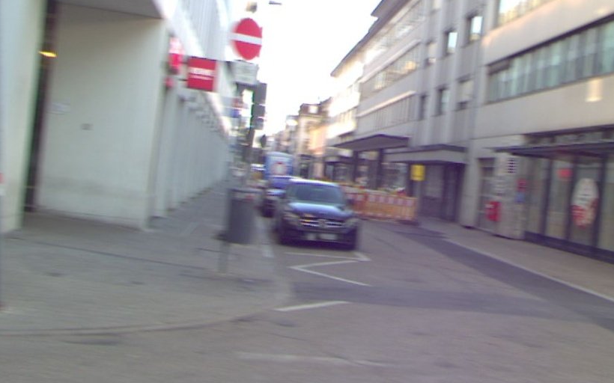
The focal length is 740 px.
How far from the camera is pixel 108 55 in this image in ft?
45.9

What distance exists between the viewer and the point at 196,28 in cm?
2092

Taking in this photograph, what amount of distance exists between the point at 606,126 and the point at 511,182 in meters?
6.97

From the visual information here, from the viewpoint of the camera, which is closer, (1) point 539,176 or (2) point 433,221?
(1) point 539,176

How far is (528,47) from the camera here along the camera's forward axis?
85.3ft

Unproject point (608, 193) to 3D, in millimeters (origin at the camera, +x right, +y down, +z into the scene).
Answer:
(8528, 51, 20080)

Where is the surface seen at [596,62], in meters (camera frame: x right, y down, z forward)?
(9.71, -4.15, 23.81)

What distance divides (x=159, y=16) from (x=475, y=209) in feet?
65.4

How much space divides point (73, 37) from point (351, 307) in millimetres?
7844

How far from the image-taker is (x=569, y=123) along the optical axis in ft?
71.5

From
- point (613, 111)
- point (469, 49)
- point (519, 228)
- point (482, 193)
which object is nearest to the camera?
point (613, 111)

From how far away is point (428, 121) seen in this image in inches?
1571

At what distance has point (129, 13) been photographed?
13.8 m

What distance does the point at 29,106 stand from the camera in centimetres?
1142

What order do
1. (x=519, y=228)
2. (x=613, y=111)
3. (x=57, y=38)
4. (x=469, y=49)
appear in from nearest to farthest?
(x=57, y=38)
(x=613, y=111)
(x=519, y=228)
(x=469, y=49)

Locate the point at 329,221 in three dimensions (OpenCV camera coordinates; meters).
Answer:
(0.52, 0.63, 16.21)

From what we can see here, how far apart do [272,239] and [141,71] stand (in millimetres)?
5810

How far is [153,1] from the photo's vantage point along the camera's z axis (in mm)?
12433

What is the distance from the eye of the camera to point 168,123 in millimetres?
18005

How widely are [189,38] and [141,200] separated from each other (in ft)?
20.6

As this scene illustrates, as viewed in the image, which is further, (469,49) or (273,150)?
(469,49)

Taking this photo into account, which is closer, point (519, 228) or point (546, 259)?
point (546, 259)

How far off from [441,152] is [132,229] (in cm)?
1994
